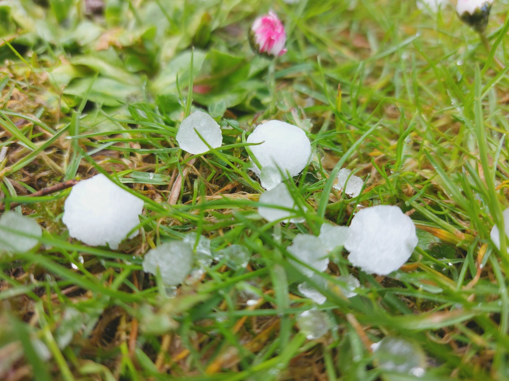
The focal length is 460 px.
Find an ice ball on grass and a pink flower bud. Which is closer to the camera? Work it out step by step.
Ice ball on grass: pixel (101, 212), depth ≈ 8.0 cm
Pink flower bud: pixel (268, 35), depth ≈ 11.0 cm
Depths: 8.0 < 11.0
Closer: ice ball on grass
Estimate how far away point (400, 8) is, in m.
0.15
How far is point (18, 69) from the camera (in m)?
0.11
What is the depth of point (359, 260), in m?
0.08
